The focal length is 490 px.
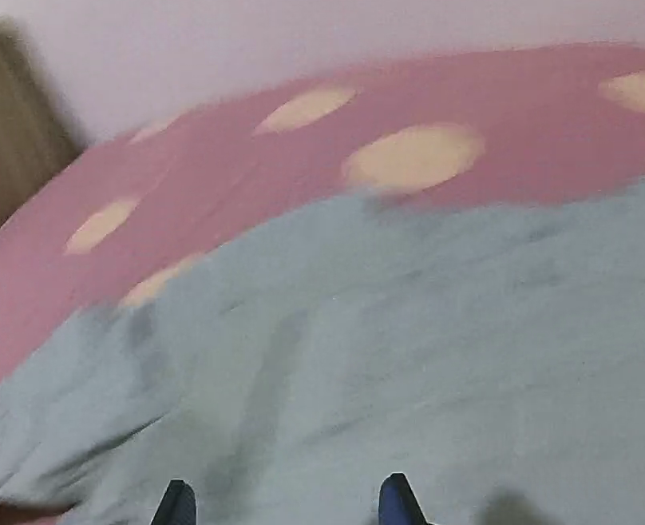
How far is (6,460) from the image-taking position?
0.270 metres

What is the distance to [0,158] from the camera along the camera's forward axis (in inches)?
33.90

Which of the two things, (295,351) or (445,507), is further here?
(295,351)

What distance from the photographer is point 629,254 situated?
0.778 ft

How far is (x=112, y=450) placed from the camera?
0.244m

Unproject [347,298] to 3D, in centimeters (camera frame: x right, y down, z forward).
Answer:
(1.4, 2.0, 28.1)

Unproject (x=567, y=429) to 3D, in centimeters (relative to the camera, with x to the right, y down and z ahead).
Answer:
(10.5, 6.4, 17.9)

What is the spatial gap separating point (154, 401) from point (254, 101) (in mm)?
547

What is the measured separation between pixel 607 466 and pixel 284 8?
2.446 feet

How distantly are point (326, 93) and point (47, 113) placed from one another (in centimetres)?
72.2

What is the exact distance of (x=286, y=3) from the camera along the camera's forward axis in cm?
69.6

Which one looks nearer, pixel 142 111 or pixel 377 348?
pixel 377 348

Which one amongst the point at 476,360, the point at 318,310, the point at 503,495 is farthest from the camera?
the point at 318,310

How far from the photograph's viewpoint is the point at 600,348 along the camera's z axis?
203mm

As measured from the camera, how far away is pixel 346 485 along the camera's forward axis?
0.627 ft

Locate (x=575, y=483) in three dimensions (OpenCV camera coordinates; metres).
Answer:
(0.102, 0.081, 0.160)

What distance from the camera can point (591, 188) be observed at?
0.298 meters

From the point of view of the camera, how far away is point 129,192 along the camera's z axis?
0.615 m

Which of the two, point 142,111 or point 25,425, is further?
point 142,111

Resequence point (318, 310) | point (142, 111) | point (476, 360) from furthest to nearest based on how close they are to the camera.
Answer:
1. point (142, 111)
2. point (318, 310)
3. point (476, 360)

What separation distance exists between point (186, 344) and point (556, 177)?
277 millimetres

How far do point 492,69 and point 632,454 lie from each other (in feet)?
1.452

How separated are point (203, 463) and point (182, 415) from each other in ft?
0.125
